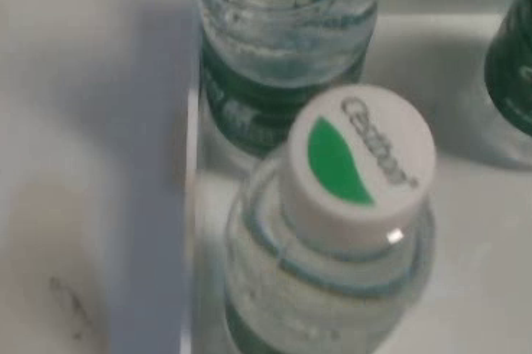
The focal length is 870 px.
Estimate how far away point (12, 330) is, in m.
0.365
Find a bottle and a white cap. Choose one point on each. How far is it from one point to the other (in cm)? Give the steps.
Bottle: pixel (330, 227), depth ≈ 19.3 cm
White cap: pixel (359, 152), depth ≈ 18.6 cm
Difference in the image plane ≈ 1.7 cm
Depth difference = 19.3 - 18.6 = 0.7 cm
Distance = √(difference in the image plane² + depth difference²) = √(1.7² + 0.7²) = 1.8 cm
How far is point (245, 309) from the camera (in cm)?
26.0
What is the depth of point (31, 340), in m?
0.364
